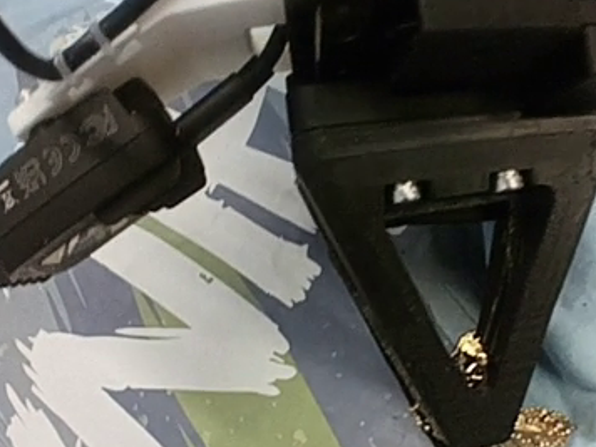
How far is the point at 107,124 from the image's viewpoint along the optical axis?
10.9cm

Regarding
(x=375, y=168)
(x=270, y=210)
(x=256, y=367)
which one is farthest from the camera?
(x=270, y=210)

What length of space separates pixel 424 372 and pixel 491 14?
76mm

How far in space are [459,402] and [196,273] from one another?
0.110m

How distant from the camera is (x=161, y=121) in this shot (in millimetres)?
115

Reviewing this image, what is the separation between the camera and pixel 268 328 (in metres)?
0.182

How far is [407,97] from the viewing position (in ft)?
0.340

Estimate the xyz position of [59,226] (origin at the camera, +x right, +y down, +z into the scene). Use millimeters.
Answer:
(-50, 1, 111)

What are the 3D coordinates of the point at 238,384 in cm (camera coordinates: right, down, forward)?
(-2.0, 5.1, 17.6)

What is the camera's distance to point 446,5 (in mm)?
77

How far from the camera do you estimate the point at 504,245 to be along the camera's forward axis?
12.4cm

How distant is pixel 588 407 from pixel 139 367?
0.146 metres

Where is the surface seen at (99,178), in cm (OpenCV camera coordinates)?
(-4.0, -0.9, 10.9)

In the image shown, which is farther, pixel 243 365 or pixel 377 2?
pixel 243 365

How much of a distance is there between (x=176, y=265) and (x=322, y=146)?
115mm

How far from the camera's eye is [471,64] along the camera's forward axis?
9.0 cm

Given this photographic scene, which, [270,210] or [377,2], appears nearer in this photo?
[377,2]

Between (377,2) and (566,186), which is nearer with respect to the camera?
(377,2)

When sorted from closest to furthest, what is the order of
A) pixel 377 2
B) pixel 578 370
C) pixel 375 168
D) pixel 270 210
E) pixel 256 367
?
pixel 377 2 < pixel 375 168 < pixel 578 370 < pixel 256 367 < pixel 270 210

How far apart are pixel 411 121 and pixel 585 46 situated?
3.6 centimetres

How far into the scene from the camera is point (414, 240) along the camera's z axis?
165mm

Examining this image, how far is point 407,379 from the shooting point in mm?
121

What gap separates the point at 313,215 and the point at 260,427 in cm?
8.6
